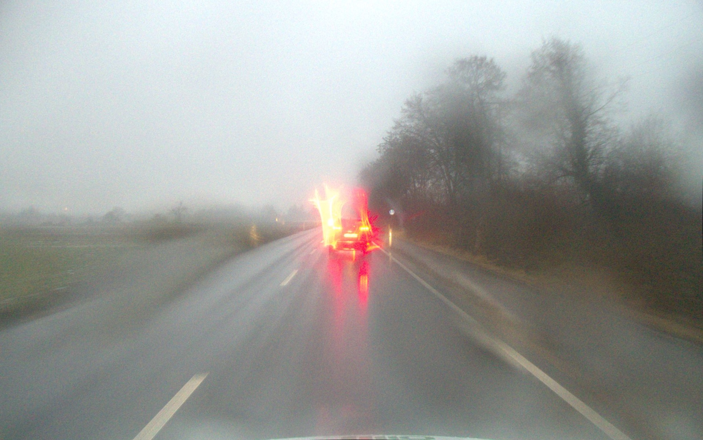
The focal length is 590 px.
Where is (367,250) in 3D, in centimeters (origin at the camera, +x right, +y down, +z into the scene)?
(40, 127, 2305)

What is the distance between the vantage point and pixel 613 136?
30918mm

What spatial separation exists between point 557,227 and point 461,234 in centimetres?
1167

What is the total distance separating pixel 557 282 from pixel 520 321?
8619mm

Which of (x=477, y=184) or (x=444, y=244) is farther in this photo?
(x=477, y=184)

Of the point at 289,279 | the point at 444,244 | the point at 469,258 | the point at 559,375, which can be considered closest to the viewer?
the point at 559,375

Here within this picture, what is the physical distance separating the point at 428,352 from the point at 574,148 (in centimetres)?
2561

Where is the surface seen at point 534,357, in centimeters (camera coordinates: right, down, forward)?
(204, 154, 681)

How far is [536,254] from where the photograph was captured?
22.2 m

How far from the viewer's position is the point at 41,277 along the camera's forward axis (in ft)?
97.6

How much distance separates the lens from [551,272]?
747 inches

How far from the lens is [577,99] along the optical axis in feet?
103

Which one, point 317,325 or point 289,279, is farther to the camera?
point 289,279

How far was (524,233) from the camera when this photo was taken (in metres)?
23.7

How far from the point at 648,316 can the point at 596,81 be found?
21252 mm

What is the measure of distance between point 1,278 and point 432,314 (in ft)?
88.0

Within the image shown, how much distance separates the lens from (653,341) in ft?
28.6

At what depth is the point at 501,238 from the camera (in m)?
27.4

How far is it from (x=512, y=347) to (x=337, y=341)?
216 cm

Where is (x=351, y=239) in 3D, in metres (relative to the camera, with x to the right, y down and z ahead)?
(-0.22, 0.86, 22.96)

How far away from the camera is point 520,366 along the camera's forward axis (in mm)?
6579

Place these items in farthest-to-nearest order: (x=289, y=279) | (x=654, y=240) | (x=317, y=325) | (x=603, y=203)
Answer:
(x=603, y=203) > (x=289, y=279) > (x=654, y=240) > (x=317, y=325)

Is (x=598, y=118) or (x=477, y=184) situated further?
(x=477, y=184)
